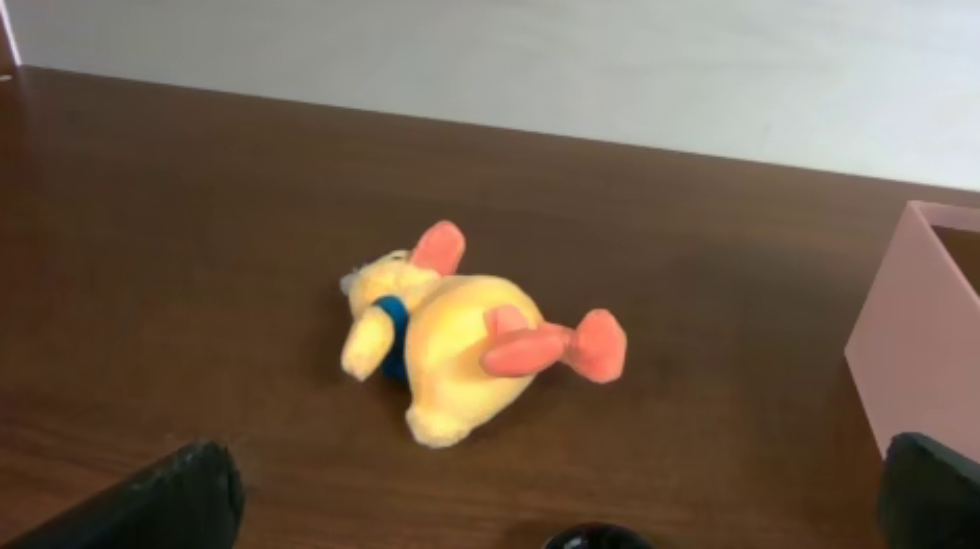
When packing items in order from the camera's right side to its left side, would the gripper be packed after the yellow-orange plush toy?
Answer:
No
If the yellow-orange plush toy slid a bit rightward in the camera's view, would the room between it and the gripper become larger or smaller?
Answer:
Smaller
